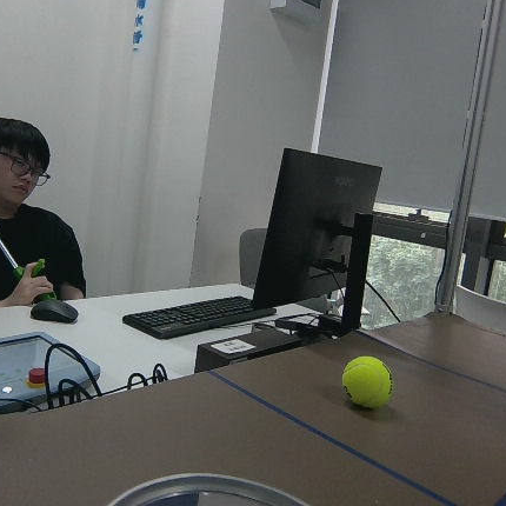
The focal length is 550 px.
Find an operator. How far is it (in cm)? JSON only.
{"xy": [15, 225], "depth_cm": 155.1}
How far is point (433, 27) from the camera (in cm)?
261.5
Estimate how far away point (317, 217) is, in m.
1.16
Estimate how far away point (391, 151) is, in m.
2.75
